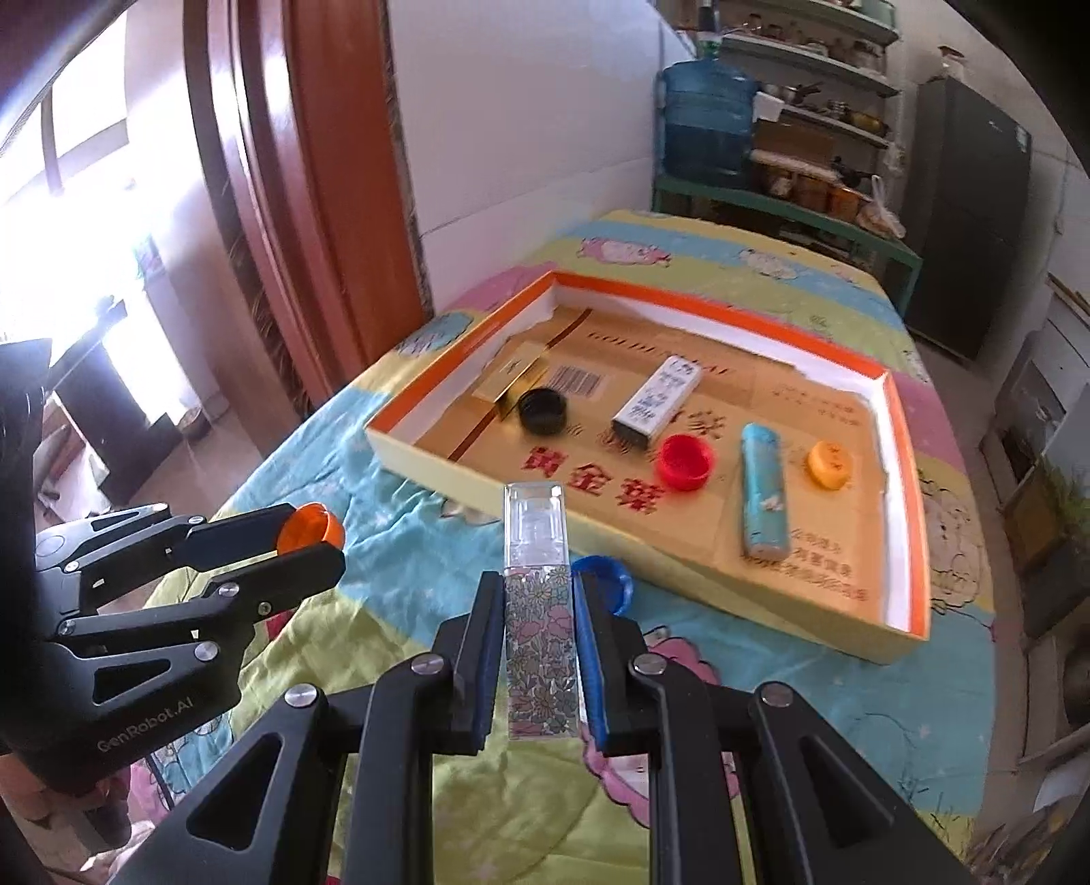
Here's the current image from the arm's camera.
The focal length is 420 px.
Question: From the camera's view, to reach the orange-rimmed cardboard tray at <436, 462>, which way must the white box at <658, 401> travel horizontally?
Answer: Left.

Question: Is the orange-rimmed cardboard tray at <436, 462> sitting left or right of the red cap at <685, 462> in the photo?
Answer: Left.

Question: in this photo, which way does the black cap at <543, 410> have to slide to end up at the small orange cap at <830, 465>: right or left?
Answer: Right.

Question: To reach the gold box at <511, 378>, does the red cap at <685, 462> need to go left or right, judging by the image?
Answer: Left.

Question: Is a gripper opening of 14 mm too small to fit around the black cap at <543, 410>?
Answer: Yes.

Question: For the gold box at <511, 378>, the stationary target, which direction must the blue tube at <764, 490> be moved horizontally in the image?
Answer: Left.

